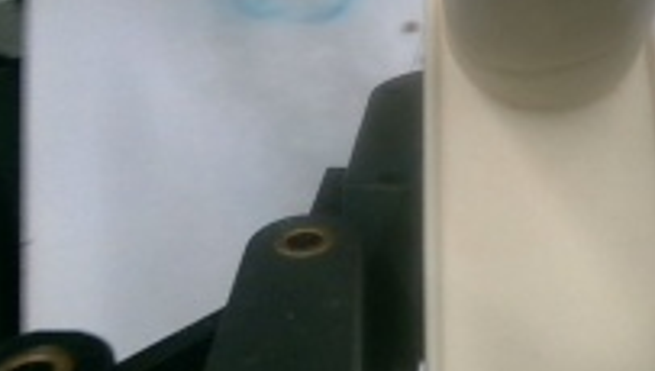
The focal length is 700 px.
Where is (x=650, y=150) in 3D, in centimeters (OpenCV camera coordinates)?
(3.8, -0.4, 7.7)

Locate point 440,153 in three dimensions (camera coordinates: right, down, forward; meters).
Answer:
(0.013, -0.004, 0.082)

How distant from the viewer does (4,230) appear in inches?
12.03

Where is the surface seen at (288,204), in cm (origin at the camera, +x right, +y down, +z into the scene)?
(-1.2, 0.6, 24.0)

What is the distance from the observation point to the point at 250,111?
0.868 feet

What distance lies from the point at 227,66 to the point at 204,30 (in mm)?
23

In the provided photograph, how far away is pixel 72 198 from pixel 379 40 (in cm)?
12.3

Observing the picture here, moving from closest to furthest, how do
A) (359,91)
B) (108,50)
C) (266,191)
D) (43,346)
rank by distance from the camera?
(43,346) < (266,191) < (359,91) < (108,50)

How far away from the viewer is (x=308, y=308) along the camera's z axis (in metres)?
0.066

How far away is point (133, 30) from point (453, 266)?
0.246 metres

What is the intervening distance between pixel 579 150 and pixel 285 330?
0.040 m

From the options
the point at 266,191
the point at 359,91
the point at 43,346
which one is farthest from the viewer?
the point at 359,91

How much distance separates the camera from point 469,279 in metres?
0.074

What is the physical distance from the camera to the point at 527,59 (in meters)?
0.077

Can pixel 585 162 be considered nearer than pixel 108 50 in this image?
Yes

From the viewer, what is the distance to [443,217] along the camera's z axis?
78 mm

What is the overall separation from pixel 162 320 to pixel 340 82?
0.105 metres

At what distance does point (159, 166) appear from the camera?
254 mm

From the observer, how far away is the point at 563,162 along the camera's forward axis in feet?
0.257

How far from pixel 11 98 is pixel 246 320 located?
1.027 feet

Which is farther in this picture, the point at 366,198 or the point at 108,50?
the point at 108,50

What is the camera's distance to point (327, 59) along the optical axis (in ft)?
0.907

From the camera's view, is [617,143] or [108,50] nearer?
[617,143]
